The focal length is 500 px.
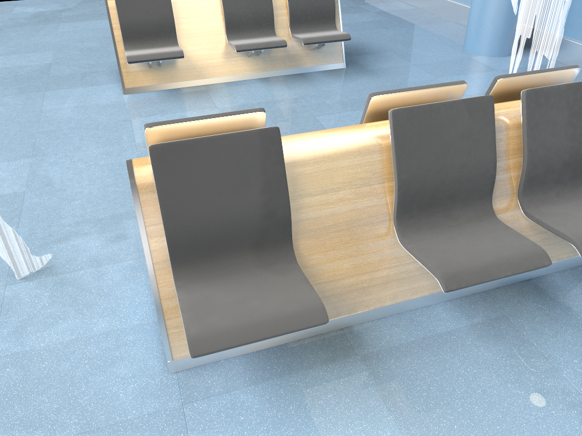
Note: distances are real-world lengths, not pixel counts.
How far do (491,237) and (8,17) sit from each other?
26.2 feet

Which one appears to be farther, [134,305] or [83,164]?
[83,164]

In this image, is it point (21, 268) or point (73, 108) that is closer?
point (21, 268)

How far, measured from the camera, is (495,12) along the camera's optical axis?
5354mm

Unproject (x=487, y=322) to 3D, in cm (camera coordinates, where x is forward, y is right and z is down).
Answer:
(228, 89, 47)

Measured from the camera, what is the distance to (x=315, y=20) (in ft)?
16.7

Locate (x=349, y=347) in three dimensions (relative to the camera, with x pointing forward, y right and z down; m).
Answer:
(2.17, 0.25, 0.56)

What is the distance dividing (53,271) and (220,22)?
10.4 feet

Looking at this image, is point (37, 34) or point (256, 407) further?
point (37, 34)

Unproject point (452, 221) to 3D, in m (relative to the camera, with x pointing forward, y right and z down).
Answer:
(2.25, 0.72, 0.01)

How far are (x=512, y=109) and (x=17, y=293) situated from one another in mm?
2525

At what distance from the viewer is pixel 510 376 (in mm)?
2031

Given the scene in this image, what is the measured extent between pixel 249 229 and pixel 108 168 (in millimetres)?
1967

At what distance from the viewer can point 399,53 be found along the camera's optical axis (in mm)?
5749

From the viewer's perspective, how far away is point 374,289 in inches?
89.2

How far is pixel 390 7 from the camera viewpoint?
306 inches

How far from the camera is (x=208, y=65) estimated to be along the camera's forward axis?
4.93 metres

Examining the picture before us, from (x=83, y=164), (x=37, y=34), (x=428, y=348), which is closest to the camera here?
(x=428, y=348)

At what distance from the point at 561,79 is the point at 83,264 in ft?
8.59

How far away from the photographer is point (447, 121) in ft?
6.96

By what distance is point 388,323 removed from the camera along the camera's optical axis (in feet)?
7.47

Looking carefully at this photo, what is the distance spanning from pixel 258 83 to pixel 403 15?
3.48 metres

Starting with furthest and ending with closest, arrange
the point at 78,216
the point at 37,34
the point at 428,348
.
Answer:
the point at 37,34
the point at 78,216
the point at 428,348
